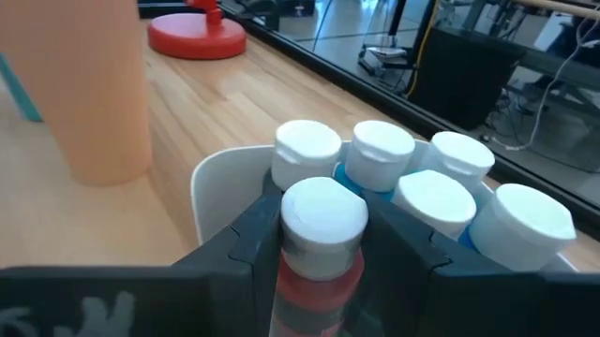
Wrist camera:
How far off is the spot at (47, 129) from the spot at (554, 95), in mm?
Just about 2795 millimetres.
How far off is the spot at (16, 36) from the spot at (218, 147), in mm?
Just about 153 millimetres.
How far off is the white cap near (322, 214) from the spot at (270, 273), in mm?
Just about 23 millimetres.
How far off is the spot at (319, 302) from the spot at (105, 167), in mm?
Just about 191 millimetres.
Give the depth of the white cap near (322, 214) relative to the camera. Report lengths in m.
Roughly 0.091 metres.
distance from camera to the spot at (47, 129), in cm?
26.7 centimetres.
